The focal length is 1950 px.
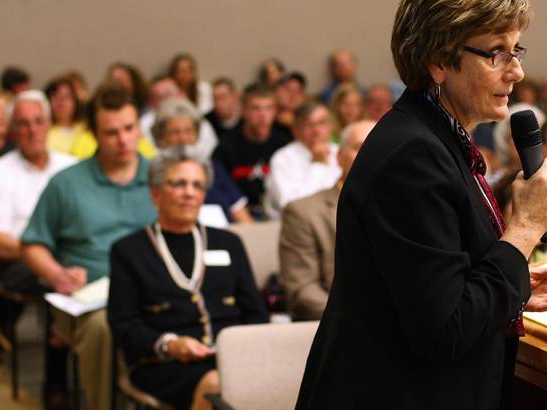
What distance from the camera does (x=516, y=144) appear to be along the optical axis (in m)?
3.16

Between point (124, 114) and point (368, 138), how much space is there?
5.36m

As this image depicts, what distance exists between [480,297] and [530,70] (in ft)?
61.3

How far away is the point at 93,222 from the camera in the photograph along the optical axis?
805 centimetres

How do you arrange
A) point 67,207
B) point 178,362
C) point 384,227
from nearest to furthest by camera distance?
point 384,227, point 178,362, point 67,207

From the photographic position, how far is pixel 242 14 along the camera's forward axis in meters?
19.1

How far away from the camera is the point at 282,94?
15.2 m

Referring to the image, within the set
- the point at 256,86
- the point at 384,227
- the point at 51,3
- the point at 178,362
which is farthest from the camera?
the point at 51,3

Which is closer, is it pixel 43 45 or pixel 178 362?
pixel 178 362

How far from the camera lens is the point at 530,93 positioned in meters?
16.7

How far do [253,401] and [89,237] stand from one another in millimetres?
2708

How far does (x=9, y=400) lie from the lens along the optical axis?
29.0 ft

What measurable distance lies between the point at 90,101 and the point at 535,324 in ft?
18.7

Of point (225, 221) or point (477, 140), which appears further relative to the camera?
point (477, 140)

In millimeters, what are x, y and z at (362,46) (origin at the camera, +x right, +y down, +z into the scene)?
(912, -1625, 19954)

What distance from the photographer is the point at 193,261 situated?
6879 millimetres

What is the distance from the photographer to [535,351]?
10.7ft

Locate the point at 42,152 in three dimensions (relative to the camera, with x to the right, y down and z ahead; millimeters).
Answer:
(-1180, -268, 9954)

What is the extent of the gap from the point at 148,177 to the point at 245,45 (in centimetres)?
1214

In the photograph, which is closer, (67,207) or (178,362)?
(178,362)

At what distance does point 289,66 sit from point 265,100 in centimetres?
683

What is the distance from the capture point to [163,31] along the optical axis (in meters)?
18.6

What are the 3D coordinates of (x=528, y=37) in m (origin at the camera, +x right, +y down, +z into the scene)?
(2.75, -1.80, 20.94)
